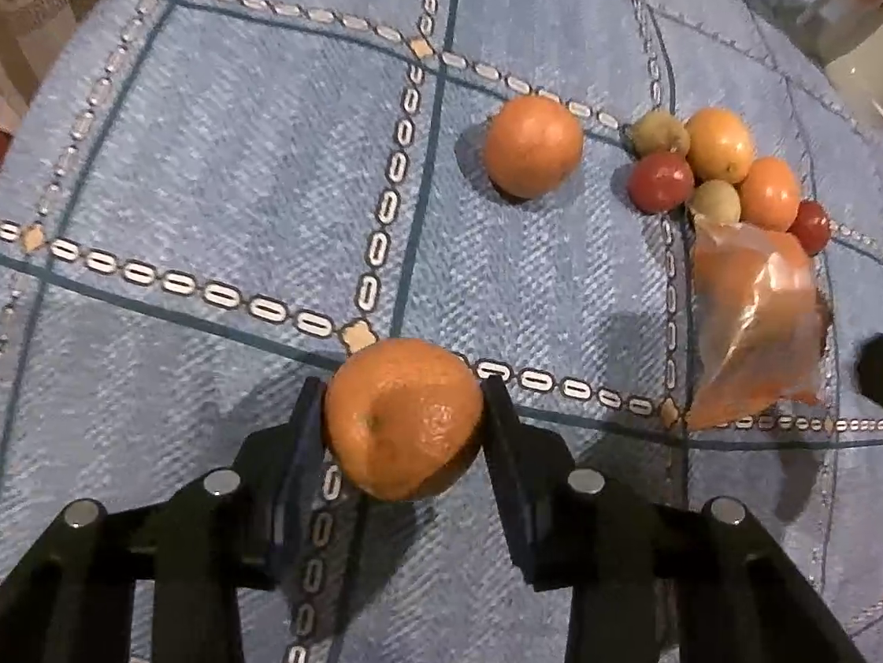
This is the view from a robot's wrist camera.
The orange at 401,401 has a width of 3.6 cm.
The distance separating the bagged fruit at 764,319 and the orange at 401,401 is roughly 14.5 cm.
